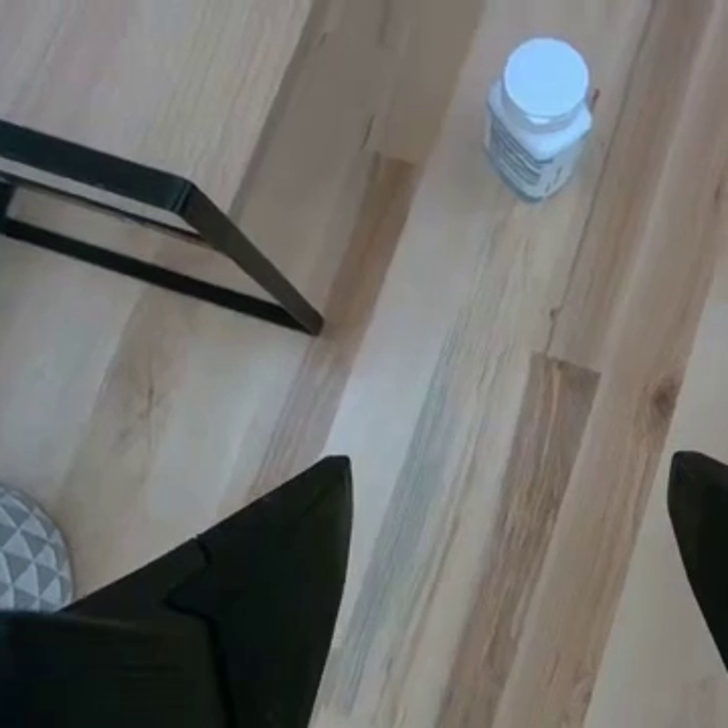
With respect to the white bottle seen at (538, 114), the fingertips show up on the left side of the frame.
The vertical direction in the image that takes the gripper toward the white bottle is up.
